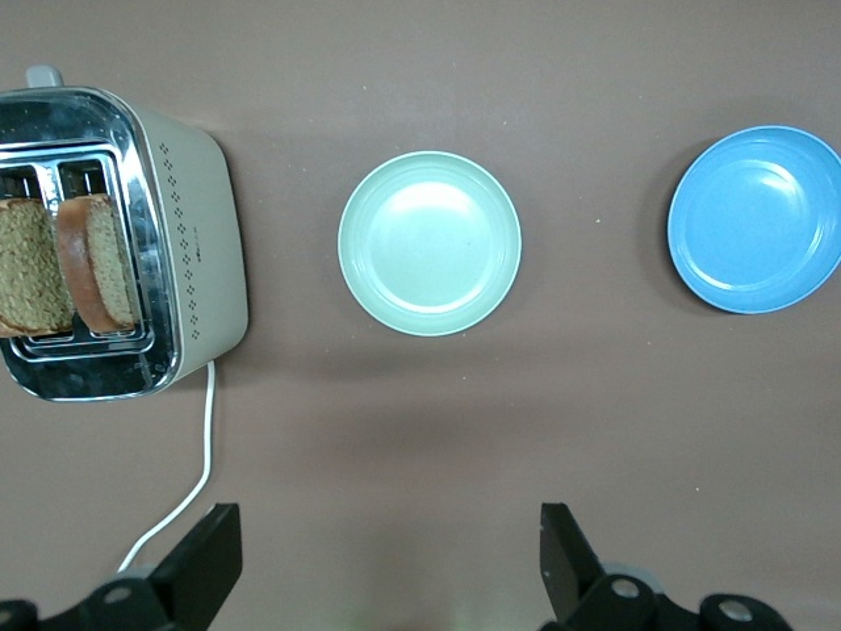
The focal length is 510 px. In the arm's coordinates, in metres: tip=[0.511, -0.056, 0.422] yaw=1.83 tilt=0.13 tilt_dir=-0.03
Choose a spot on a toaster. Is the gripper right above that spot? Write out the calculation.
Toaster: at (129, 241)
Where the gripper would land: (428, 297)
Gap right in the picture ≈ -0.231 m
Gap up in the picture ≈ 0.078 m
Picture right, in the arm's axes = (cos(yaw), sin(yaw)) = (cos(1.83), sin(1.83)) = (-0.256, 0.967)
Picture up, in the arm's axes = (-sin(yaw), cos(yaw)) = (-0.967, -0.256)
Move = gap right · picture right + gap up · picture up = -0.231 · (-0.256, 0.967) + 0.078 · (-0.967, -0.256) = (-0.016, -0.243) m
Goal = tip + move = (0.511, -0.056) + (-0.016, -0.243) = (0.495, -0.299) m
Length of the move = √((-0.016)² + (-0.243)²) = 0.244 m
Lined up (within 0.02 m)? 0.244 ≥ 0.02, so no
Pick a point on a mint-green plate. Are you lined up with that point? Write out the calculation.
Mint-green plate: at (430, 242)
Where the gripper would land: (428, 297)
Gap right in the picture ≈ 0.002 m
Gap up in the picture ≈ 0.062 m
Picture right, in the arm's axes = (cos(yaw), sin(yaw)) = (cos(1.83), sin(1.83)) = (-0.256, 0.967)
Picture up, in the arm's axes = (-sin(yaw), cos(yaw)) = (-0.967, -0.256)
Move = gap right · picture right + gap up · picture up = 0.002 · (-0.256, 0.967) + 0.062 · (-0.967, -0.256) = (-0.060, -0.014) m
Goal = tip + move = (0.511, -0.056) + (-0.060, -0.014) = (0.451, -0.070) m
Length of the move = √((-0.060)² + (-0.014)²) = 0.062 m
Lined up (within 0.02 m)? 0.062 ≥ 0.02, so no
